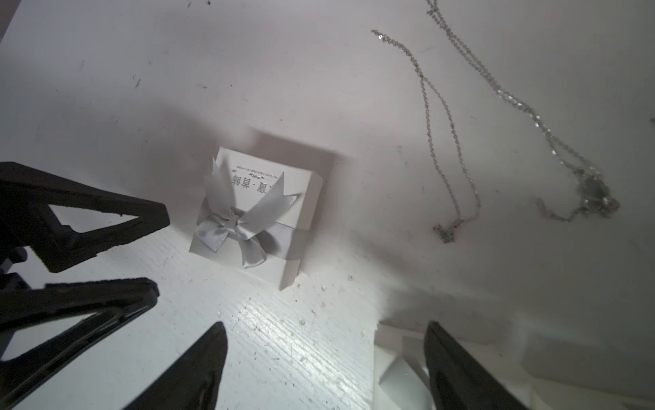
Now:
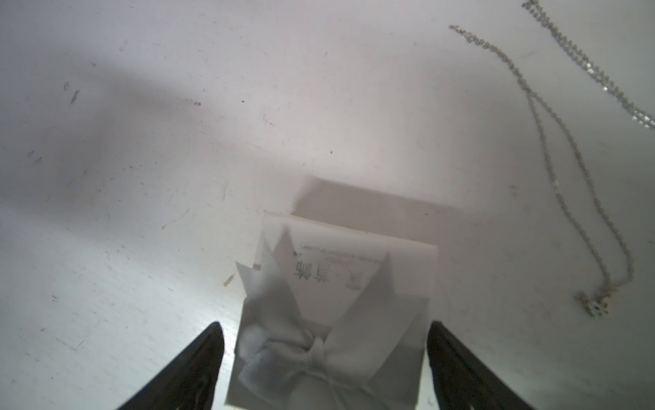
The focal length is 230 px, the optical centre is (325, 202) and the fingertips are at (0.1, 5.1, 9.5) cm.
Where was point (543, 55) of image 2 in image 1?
[438, 50]
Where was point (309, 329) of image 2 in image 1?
[233, 211]
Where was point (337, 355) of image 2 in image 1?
[243, 224]
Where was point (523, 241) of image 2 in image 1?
[402, 186]
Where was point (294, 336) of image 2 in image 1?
[223, 212]
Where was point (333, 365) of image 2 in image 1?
[240, 228]
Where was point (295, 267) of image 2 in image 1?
[232, 178]
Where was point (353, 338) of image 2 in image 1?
[254, 217]
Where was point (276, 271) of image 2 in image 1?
[220, 179]
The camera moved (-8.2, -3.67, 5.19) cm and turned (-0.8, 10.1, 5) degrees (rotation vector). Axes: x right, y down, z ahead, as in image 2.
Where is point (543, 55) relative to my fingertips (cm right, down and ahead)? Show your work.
Match in image 1: (438, 50)
Lens distortion: small
Without the rotation = (438, 50) rotated by (0.8, -10.1, -5) degrees = (379, 48)
Parallax in x = 379 - 543 = -164 px
Pixels from centre = 379 - 325 = 54 px
Depth = (focal length · move right - pixels from centre · move ahead) / parallax = (230 · (-8.2) - 54 · 5.19) / (-164) = (-1886 - 280.26) / (-164) = -2166.26 / (-164) = 13.2 cm
Right of the camera ≈ 12.6 cm
Down from the camera ≈ -7.9 cm
Offset = (right, down, depth) - fingertips = (12.6, -7.9, 13.2) - (0.1, 5.1, 9.5) = (12.5, -13.0, 3.7) cm
Is that point where the fingertips would close? no
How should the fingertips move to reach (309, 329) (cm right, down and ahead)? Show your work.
Match in image 1: (233, 211)
Lens distortion: small
Without the rotation = (233, 211) rotated by (0.8, -10.1, -5) degrees = (183, 219)
Parallax in x = 183 - 309 = -126 px
Pixels from centre = 183 - 325 = -142 px
Depth = (focal length · move right - pixels from centre · move ahead) / parallax = (230 · (-8.2) - (-142) · 5.19) / (-126) = (-1886 - (-736.98)) / (-126) = -1149.02 / (-126) = 9.1 cm
Right of the camera ≈ -0.6 cm
Down from the camera ≈ 4.7 cm
Offset = (right, down, depth) - fingertips = (-0.6, 4.7, 9.1) - (0.1, 5.1, 9.5) = (-0.7, -0.4, -0.4) cm
Is that point where the fingertips would close? yes
